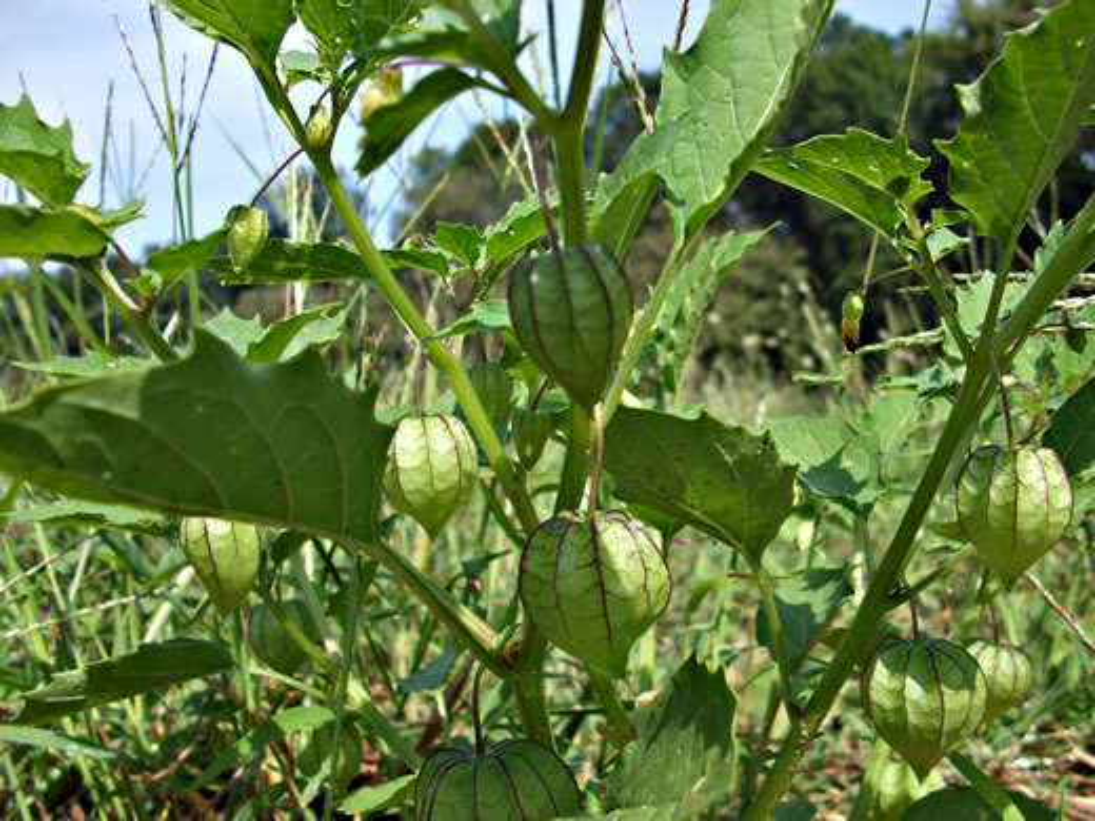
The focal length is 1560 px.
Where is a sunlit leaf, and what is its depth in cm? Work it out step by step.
Location: (123, 678)
Edges: (15, 716), (226, 649)
Apparent span = sqrt((226 - 15)^2 + (716 - 649)^2) = 221 px
True span ≈ 5.6 cm
Distance from the camera = focal length * true span / apparent span = 1560 * 5.6 / 221 = 39.5 cm
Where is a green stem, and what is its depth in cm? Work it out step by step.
Location: (426, 342)
Edges: (312, 156), (535, 523)
Apparent span = sqrt((535 - 312)^2 + (523 - 156)^2) = 429 px
True span ≈ 9.6 cm
Distance from the camera = focal length * true span / apparent span = 1560 * 9.6 / 429 = 34.9 cm
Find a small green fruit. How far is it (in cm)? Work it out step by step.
Location: (594, 586)
Edges: (561, 514), (626, 668)
Apparent span = sqrt((626 - 561)^2 + (668 - 514)^2) = 167 px
True span ≈ 3.3 cm
Distance from the camera = focal length * true span / apparent span = 1560 * 3.3 / 167 = 30.8 cm
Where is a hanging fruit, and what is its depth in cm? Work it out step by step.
Location: (571, 316)
Edges: (561, 249), (588, 407)
Apparent span = sqrt((588 - 561)^2 + (407 - 249)^2) = 160 px
True span ≈ 2.9 cm
Distance from the camera = focal length * true span / apparent span = 1560 * 2.9 / 160 = 28.3 cm
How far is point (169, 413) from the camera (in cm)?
28.0
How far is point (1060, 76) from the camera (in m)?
0.33
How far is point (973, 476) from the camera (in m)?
0.35
